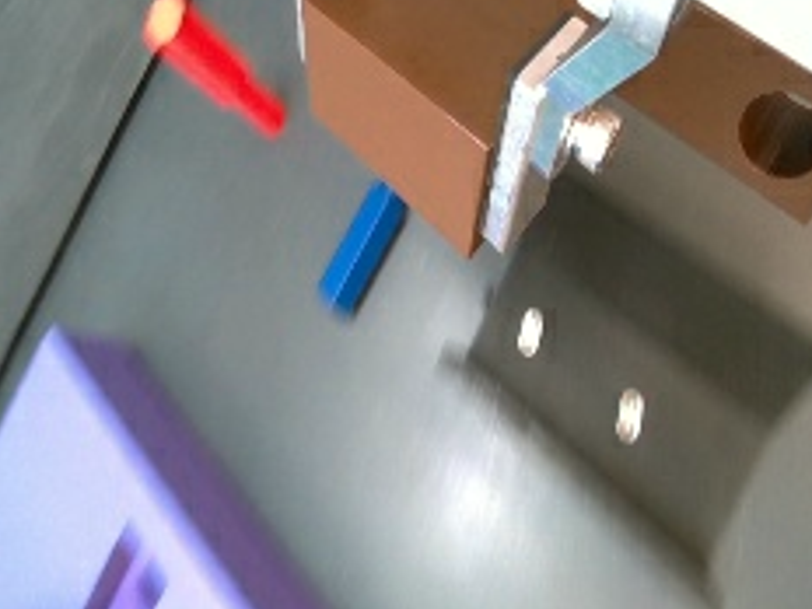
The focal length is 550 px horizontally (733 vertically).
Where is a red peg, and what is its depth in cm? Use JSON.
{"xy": [176, 29], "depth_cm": 25.6}
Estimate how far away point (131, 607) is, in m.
0.286
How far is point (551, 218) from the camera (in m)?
0.275
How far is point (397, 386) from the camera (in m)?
0.291
